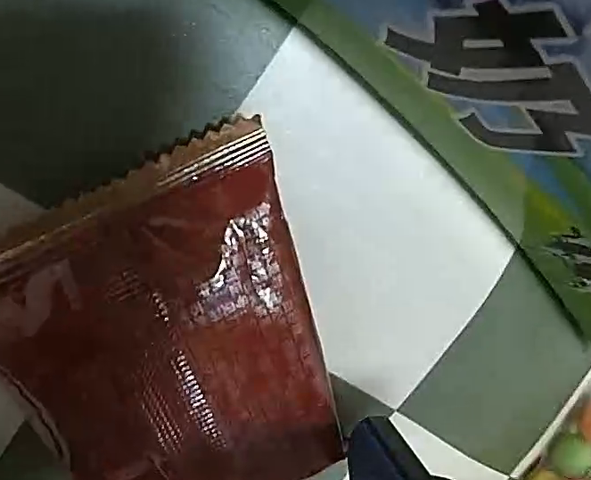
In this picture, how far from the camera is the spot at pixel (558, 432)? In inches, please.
The camera is 6.5 inches from the spot at pixel (558, 432).
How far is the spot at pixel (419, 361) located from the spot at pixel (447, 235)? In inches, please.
Around 1.2 inches, point to point.
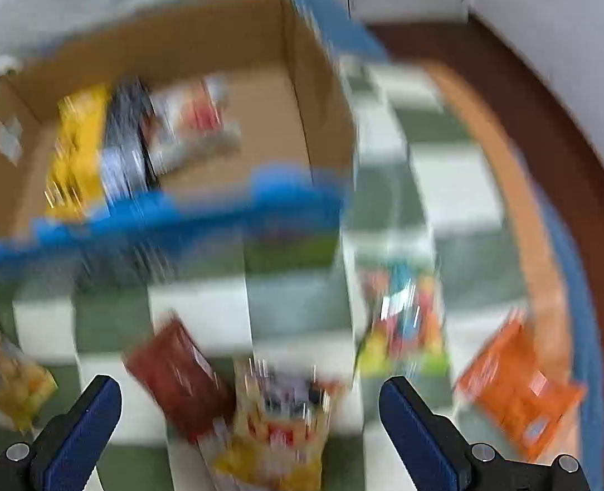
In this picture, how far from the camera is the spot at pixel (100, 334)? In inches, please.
The camera is 9.6 inches from the spot at pixel (100, 334).
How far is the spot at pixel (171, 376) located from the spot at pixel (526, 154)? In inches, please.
Around 62.9 inches, point to point.
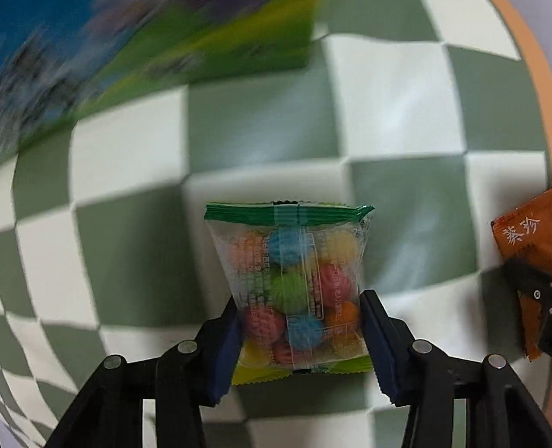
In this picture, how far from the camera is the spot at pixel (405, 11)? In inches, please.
The camera is 4.6 inches from the spot at pixel (405, 11).
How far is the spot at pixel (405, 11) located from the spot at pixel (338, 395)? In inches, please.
Around 9.8 inches, point to point.
